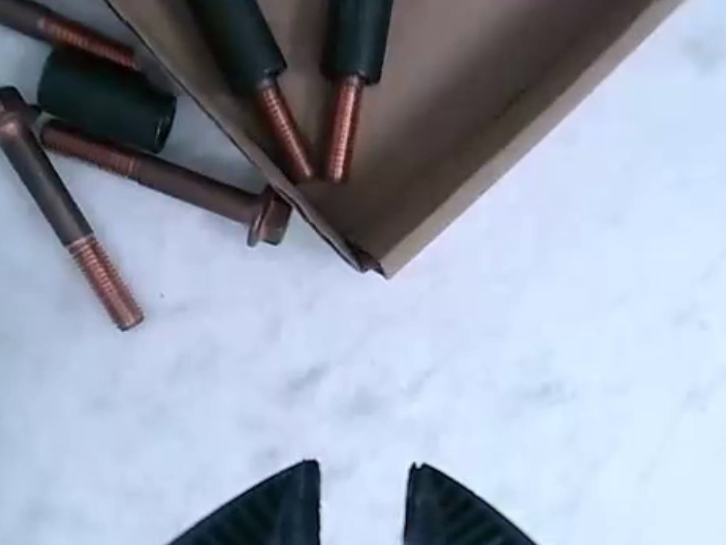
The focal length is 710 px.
Set the gripper width for the sleeve at [104, 97]: how wide is it?
21 millimeters
How far is the loose bolt at [62, 207] away from the sleeve at [104, 97]?
34 millimeters
